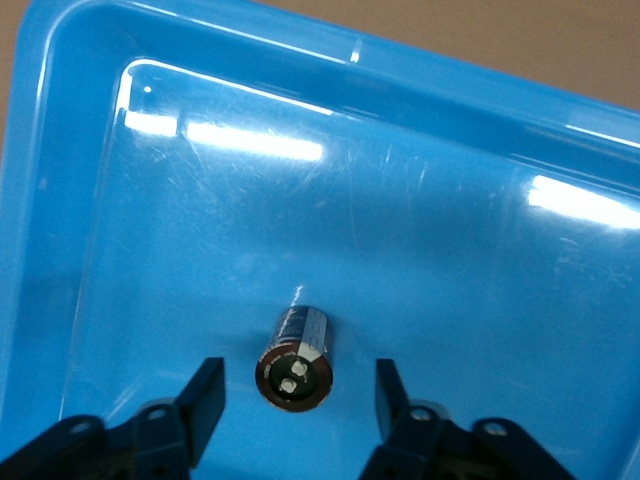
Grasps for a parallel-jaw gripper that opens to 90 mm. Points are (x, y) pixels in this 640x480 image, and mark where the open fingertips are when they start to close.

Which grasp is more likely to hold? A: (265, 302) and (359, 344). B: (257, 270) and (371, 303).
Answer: A

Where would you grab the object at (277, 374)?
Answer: [[244, 331], [357, 357]]

